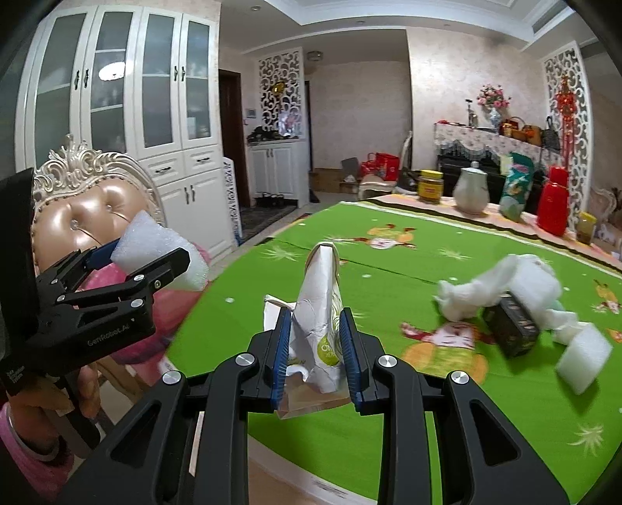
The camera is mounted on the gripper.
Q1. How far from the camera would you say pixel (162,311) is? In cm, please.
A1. roughly 26.5 cm

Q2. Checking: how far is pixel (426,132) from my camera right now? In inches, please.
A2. roughly 87.1 in

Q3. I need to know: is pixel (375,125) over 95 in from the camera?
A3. yes

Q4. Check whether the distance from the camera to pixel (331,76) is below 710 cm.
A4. yes

